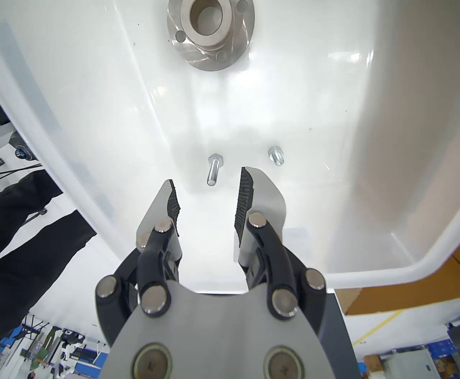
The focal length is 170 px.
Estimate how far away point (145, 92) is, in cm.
14.1
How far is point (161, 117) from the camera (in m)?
0.153
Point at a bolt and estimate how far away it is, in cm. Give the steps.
Location: (214, 168)
Endpoints: (214, 185), (216, 154)
Size in the image = sqrt((216 - 214)^2 + (185 - 154)^2) = 31 px
True size ≈ 3.0 cm
Distance = focal length * true size / size in the image = 170 * 3.0 / 31 = 16.5 cm
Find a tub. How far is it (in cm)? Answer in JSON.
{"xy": [395, 274], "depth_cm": 10.0}
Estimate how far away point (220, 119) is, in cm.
14.8
